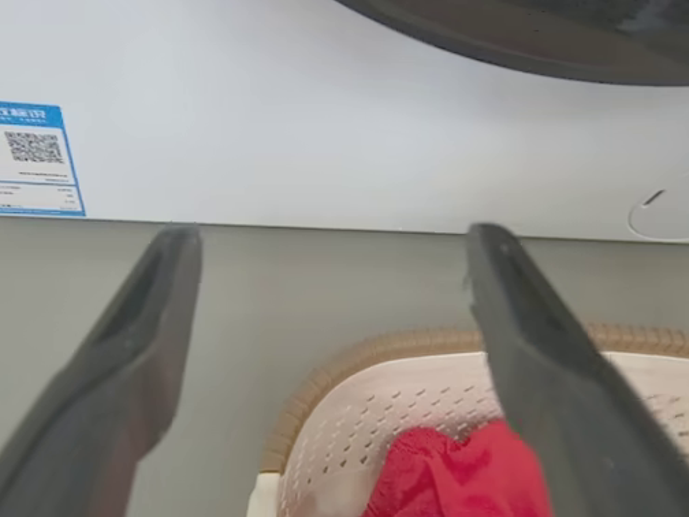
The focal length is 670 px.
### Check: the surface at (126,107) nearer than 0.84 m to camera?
yep

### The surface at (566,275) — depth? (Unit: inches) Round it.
19 in

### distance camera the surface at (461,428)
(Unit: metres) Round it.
0.36 m

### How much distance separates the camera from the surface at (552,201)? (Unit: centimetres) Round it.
43 cm

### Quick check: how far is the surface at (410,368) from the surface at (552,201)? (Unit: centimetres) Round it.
18 cm

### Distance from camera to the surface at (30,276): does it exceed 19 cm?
yep

